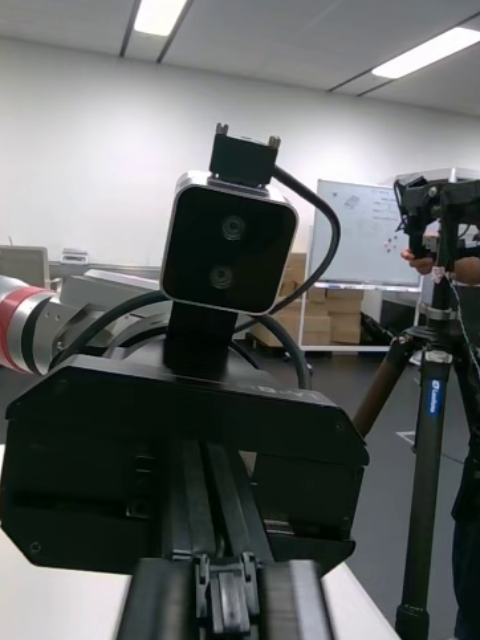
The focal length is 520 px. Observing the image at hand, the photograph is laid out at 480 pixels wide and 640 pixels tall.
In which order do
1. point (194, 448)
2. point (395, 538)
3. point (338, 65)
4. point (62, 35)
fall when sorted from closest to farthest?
point (194, 448) → point (395, 538) → point (62, 35) → point (338, 65)

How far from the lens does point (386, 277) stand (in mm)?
4743

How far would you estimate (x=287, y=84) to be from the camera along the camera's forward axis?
506.5 cm

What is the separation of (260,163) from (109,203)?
15.273 ft

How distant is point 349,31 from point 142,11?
154.3cm

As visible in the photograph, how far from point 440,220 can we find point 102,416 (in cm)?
89.6

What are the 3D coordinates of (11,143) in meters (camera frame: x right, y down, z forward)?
(-1.912, -1.476, 4.309)

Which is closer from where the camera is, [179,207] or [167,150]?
[179,207]

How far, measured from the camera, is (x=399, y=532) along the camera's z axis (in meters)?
2.223

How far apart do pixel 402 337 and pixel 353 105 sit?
4.820 metres

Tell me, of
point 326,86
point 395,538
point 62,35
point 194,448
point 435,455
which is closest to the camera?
point 194,448

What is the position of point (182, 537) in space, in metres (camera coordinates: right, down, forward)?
(-0.012, 0.046, 0.110)

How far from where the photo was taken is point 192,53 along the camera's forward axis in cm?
446.7

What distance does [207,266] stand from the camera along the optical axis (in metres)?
0.182

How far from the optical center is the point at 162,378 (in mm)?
165

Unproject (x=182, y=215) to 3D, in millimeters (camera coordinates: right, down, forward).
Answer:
(-19, -34, 171)

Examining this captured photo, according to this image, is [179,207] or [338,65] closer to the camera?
[179,207]

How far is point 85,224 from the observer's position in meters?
4.529

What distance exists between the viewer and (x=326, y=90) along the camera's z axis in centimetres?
517.1

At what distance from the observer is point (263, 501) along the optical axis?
0.173m

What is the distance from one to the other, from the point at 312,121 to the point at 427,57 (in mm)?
1200

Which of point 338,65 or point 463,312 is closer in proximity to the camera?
point 463,312

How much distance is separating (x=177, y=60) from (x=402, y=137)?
2393 mm
